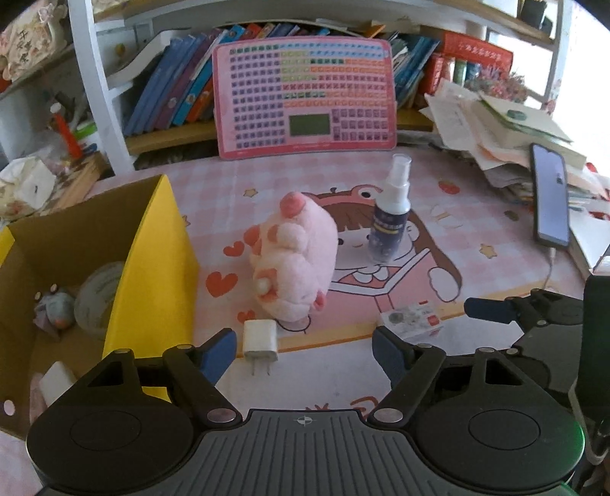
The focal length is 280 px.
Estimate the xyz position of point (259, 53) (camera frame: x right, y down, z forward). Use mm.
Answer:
(-79, -353, 380)

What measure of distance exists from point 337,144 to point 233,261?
0.953 ft

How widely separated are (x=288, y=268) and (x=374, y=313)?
0.323ft

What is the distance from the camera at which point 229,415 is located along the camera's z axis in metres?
0.060

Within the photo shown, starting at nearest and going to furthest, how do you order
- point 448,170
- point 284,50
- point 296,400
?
point 296,400 → point 284,50 → point 448,170

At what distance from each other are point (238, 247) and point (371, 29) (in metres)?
0.482

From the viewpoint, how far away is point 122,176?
453 mm

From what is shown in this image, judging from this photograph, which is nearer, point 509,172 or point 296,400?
point 296,400

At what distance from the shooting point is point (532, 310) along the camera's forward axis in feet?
0.513

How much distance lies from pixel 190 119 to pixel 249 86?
0.160m

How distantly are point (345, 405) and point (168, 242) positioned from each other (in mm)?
191

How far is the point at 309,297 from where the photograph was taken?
0.726 ft

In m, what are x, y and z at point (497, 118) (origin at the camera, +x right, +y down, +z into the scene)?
(0.311, -0.239, 0.343)

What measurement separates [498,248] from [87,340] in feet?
1.645

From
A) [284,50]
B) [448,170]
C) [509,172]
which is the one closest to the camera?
[509,172]

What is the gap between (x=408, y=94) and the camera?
0.494m

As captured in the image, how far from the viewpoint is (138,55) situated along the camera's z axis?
333 millimetres

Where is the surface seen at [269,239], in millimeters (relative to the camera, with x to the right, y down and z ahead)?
(-31, -21, 235)

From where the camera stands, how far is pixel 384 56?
0.397 m

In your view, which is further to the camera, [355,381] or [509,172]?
[509,172]

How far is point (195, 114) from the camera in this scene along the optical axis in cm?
48.2

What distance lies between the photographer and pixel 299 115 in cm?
43.4

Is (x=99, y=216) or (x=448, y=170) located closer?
(x=99, y=216)
